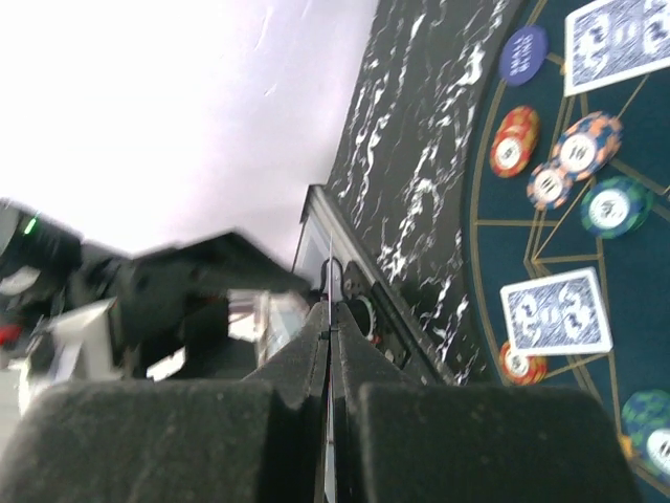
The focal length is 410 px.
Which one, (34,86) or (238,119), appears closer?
(34,86)

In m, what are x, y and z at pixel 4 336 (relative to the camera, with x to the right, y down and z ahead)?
(-0.249, 0.061, 0.305)

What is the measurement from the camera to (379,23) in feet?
1.894

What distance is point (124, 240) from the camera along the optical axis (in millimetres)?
754

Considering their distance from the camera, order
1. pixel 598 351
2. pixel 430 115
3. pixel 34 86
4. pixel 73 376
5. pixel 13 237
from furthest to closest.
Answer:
pixel 34 86 → pixel 430 115 → pixel 598 351 → pixel 13 237 → pixel 73 376

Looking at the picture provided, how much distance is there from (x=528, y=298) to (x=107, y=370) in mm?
342

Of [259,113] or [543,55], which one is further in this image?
[259,113]

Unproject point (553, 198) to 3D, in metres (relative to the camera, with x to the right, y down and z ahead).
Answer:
(0.182, -0.048, 0.341)

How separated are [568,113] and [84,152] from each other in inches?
25.51

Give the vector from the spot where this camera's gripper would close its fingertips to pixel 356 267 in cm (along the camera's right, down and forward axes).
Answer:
(3.6, 0.0, 52.3)

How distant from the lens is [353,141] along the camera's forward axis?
2.183 feet

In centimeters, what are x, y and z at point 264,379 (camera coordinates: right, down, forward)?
(-1.4, 2.4, 8.0)

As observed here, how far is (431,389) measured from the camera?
34 mm

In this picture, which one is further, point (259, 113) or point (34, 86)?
point (259, 113)

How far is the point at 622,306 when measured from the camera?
0.299 metres

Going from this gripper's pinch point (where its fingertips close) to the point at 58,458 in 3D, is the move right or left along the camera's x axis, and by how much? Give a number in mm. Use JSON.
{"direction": "left", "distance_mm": 19}

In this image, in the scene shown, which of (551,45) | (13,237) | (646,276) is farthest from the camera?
(551,45)

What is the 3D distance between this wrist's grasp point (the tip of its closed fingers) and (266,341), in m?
0.158

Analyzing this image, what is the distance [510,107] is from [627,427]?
278 millimetres

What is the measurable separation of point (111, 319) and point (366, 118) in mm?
478

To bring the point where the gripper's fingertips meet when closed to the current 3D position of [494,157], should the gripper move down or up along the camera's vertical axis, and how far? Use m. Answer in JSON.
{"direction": "up", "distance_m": 0.109}

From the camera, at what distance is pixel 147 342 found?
0.281 metres

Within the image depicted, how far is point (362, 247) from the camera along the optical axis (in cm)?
65.6

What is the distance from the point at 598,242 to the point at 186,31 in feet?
1.862

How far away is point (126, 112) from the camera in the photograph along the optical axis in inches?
23.96

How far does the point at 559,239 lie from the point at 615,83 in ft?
0.400

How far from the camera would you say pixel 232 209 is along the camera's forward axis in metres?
0.794
